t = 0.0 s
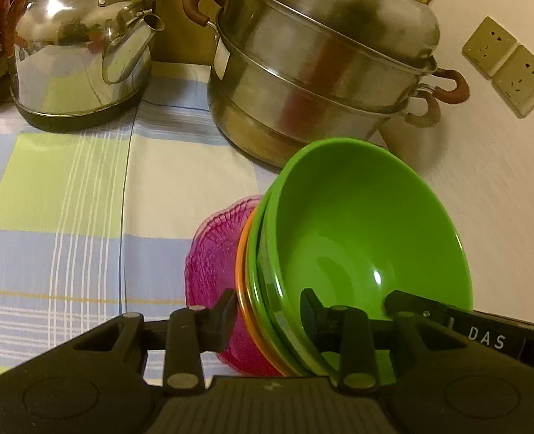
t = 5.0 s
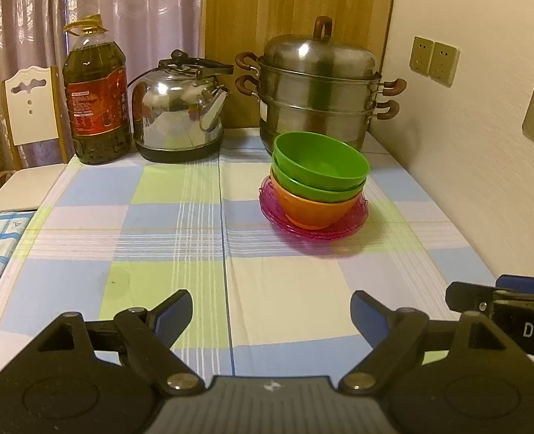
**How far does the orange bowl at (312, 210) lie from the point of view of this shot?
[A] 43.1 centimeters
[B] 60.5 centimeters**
A

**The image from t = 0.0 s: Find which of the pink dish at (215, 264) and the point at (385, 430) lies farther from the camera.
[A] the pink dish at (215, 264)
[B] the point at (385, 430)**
A

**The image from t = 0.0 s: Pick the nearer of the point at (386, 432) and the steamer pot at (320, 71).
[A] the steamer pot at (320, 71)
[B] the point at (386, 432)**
B

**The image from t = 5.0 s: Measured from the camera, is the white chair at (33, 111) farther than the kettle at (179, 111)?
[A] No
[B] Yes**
B

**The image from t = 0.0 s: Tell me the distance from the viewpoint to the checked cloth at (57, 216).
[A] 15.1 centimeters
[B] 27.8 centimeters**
B

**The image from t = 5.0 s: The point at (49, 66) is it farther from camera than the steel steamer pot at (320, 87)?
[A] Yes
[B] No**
A

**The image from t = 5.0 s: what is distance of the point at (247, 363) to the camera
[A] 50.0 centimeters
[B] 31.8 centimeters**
B

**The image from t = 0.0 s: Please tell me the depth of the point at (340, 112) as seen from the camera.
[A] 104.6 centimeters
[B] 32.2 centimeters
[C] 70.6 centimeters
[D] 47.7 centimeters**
B

